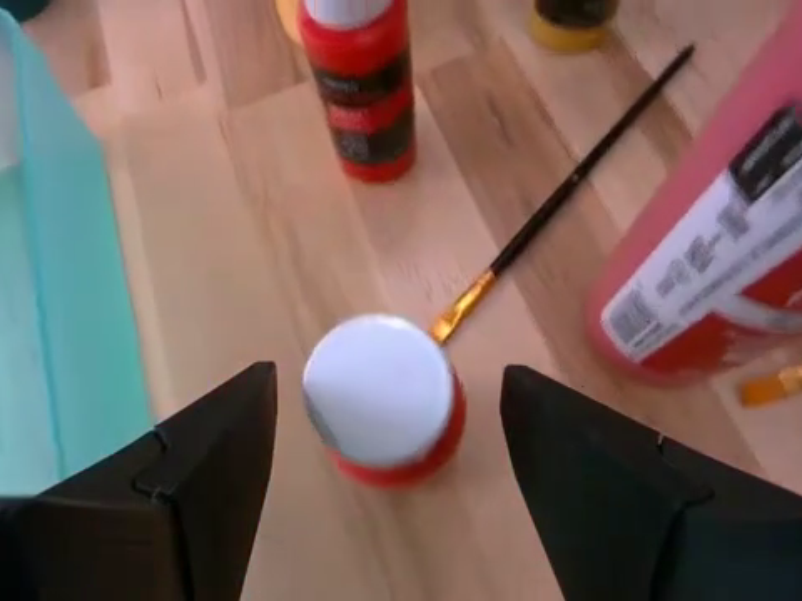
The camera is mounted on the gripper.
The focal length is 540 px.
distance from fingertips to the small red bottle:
17 mm.
